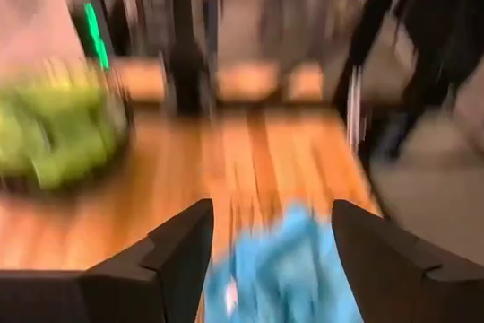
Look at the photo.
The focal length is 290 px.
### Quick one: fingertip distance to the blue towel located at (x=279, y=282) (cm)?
27.7 centimetres

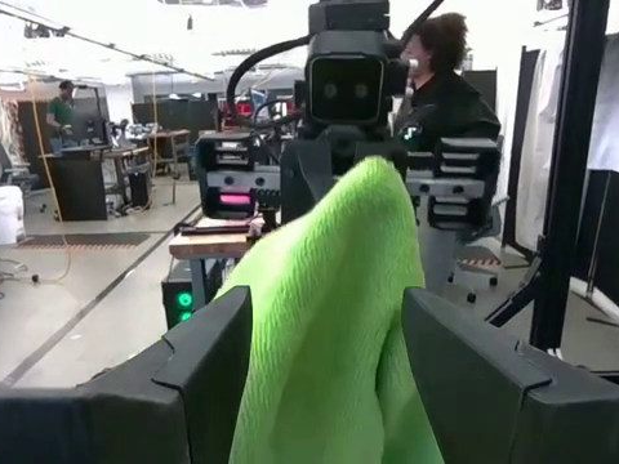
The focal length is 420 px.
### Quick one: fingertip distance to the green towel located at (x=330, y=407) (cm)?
4.7 centimetres

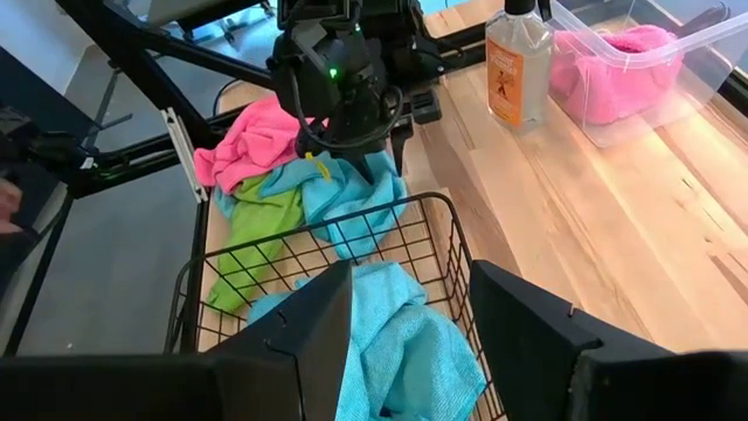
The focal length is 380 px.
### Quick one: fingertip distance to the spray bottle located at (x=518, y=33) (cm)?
40.3 centimetres

